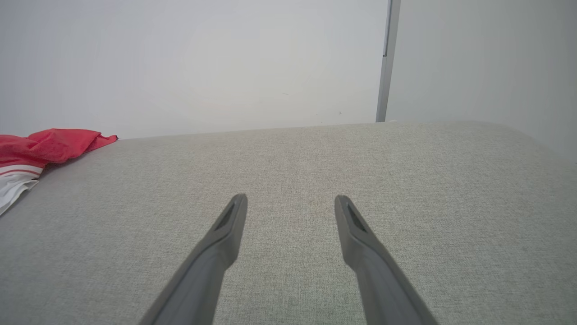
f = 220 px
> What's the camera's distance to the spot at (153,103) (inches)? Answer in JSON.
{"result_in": 26.3}
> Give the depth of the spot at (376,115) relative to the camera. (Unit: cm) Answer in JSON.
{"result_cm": 62.9}
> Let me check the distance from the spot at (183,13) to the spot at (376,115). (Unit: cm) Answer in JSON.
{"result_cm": 56.6}
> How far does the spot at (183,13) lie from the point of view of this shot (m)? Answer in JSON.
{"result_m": 0.532}
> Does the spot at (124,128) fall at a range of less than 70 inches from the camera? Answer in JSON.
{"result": true}
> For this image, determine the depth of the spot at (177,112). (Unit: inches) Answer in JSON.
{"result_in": 26.8}
